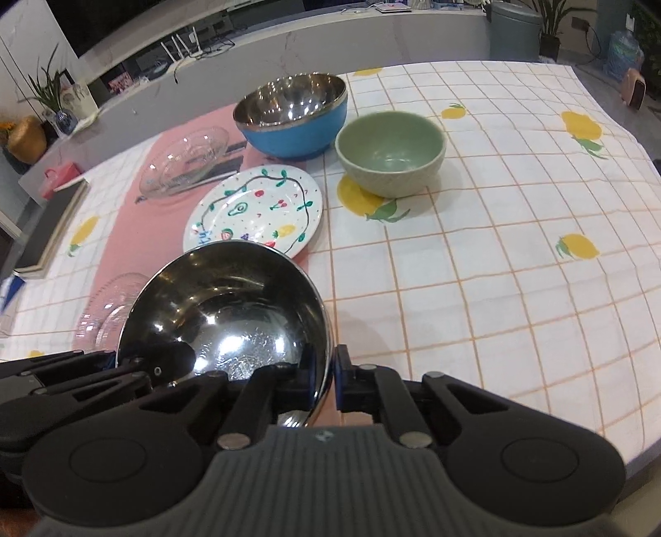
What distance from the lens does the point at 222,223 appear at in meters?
0.307

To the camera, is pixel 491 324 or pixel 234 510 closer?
pixel 234 510

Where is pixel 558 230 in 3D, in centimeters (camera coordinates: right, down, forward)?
(21.9, -4.5, 22.9)

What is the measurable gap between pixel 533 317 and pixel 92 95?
7.448 feet

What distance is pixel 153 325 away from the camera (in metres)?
0.159

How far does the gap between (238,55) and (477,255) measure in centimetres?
143.8

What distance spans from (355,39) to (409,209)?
1312 mm

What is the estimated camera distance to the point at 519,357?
7.42 inches

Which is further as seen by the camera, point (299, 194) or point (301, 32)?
point (301, 32)

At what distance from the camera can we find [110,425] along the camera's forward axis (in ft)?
0.171

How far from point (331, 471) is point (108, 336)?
12.88 inches

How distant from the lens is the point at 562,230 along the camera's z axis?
22.8 cm

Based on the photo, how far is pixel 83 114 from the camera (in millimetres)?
1268

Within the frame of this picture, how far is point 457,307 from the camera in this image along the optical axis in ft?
0.718

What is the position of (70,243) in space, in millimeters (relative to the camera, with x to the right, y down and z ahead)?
(-437, -60, 394)

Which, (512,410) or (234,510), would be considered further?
(512,410)

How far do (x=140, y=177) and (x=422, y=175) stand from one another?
43.3cm

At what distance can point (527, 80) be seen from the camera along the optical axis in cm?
36.8

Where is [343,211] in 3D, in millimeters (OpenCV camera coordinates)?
(17, -63, 288)

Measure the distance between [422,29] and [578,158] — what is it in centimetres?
126.8

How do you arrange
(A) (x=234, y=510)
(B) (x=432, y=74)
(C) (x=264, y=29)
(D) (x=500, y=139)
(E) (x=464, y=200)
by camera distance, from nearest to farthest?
1. (A) (x=234, y=510)
2. (E) (x=464, y=200)
3. (D) (x=500, y=139)
4. (B) (x=432, y=74)
5. (C) (x=264, y=29)

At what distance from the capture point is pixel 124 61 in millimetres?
1169

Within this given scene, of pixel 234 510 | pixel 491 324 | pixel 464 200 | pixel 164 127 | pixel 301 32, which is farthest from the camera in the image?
pixel 164 127
